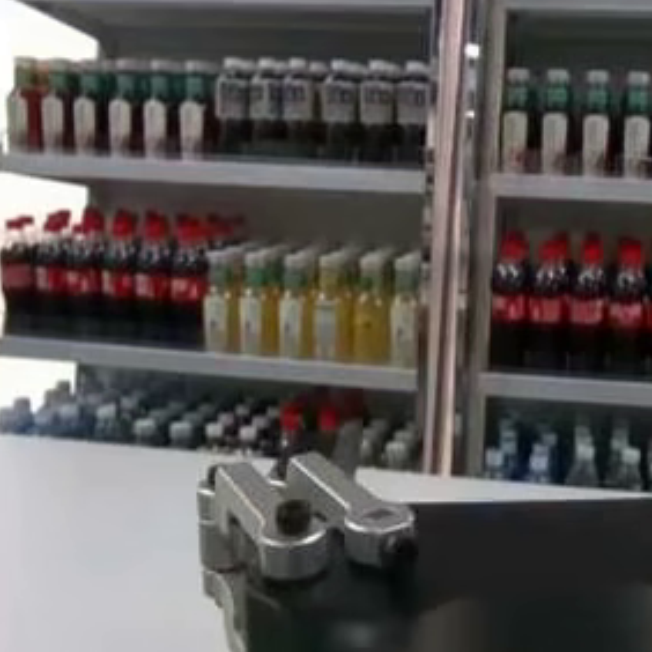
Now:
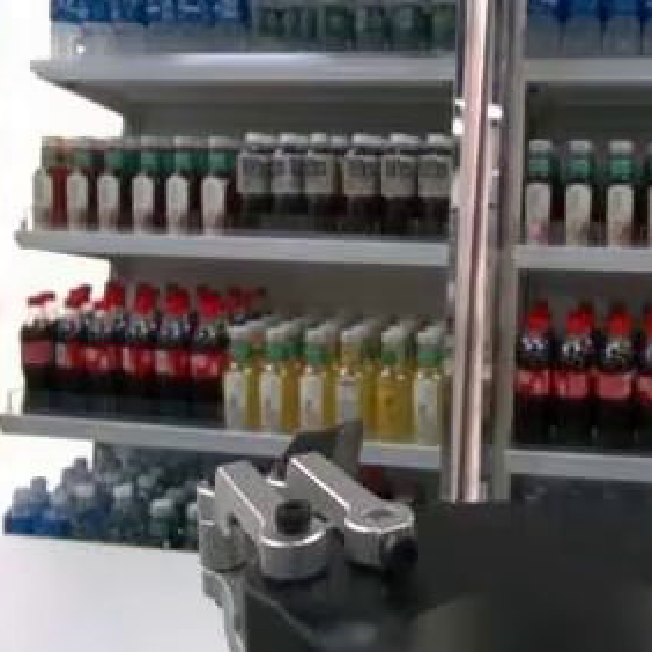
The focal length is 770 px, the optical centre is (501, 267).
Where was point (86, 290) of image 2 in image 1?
[65, 214]
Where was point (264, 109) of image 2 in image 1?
[242, 33]
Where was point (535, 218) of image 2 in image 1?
[512, 147]
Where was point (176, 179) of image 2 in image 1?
[153, 103]
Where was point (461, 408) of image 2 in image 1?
[438, 338]
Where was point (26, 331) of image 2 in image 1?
[5, 255]
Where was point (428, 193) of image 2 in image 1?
[406, 120]
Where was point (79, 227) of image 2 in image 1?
[56, 151]
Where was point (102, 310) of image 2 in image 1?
[82, 235]
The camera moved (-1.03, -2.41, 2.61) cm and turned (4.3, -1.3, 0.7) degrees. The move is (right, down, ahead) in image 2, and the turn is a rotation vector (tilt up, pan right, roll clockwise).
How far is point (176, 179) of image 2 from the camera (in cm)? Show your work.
Same point in image 1: (153, 103)
Lens distortion: small
With the camera's turn undone = (153, 103) rotated by (-4.3, 1.3, -0.7) degrees = (177, 168)
Shift in y = 168 - 179 = -11 px
Pixels from centre = 168 - 267 = -99 px
Depth = (focal length · move down - pixels from centre · move ahead) / shift = (770 · (-2.41) - (-99) · 2.61) / (-11) = (-1855.7 - (-258.39)) / (-11) = -1597.31 / (-11) = 145.2 cm
